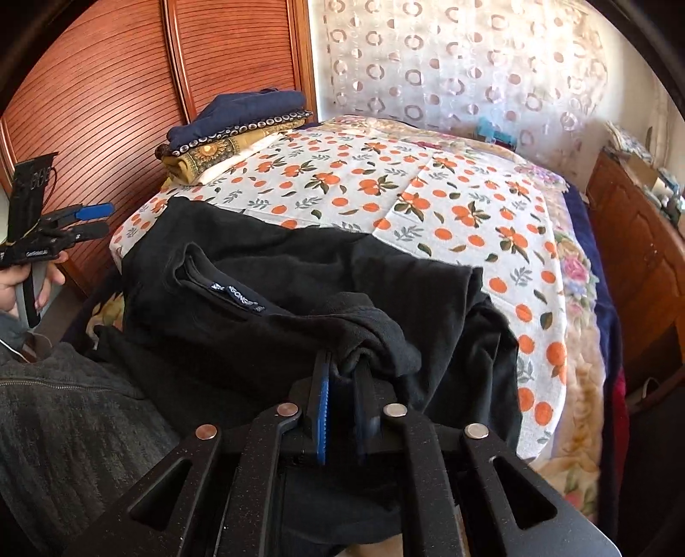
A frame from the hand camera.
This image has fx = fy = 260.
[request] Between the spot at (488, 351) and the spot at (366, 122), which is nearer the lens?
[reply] The spot at (488, 351)
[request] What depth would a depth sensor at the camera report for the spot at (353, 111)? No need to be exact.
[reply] 199cm
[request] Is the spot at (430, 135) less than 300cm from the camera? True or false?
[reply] True
